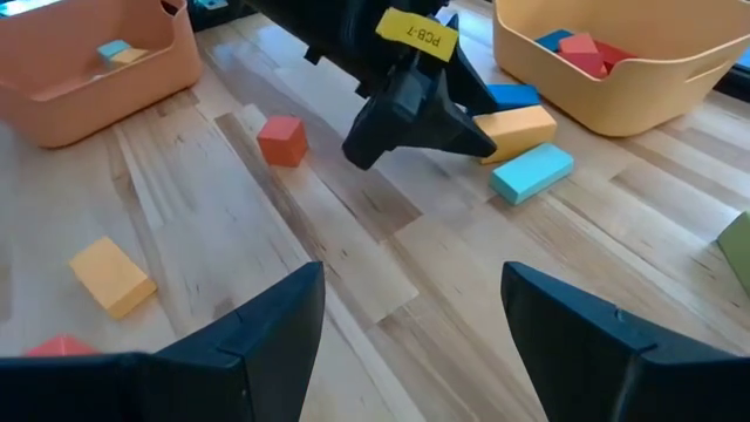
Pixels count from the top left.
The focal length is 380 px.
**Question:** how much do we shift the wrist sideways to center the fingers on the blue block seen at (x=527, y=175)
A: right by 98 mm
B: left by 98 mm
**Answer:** A: right by 98 mm

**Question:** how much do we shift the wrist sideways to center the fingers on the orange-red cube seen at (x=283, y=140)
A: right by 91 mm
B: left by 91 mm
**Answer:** B: left by 91 mm

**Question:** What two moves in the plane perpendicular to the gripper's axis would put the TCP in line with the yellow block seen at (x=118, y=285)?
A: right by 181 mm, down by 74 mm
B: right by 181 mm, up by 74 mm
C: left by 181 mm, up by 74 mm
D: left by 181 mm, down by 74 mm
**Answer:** D: left by 181 mm, down by 74 mm

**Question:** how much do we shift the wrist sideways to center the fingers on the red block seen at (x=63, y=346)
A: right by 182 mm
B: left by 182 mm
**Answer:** B: left by 182 mm

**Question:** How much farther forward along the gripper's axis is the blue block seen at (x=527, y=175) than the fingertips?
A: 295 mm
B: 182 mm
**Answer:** B: 182 mm

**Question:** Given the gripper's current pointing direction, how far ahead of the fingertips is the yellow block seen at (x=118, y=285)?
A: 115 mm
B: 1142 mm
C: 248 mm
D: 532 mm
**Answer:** A: 115 mm

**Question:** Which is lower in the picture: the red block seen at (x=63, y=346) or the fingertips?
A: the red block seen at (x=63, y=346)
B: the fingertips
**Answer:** A: the red block seen at (x=63, y=346)

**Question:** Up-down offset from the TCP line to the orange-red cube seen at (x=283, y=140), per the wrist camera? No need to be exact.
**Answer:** Up by 2 mm.

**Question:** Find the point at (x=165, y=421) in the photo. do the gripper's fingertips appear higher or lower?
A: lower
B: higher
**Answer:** B: higher

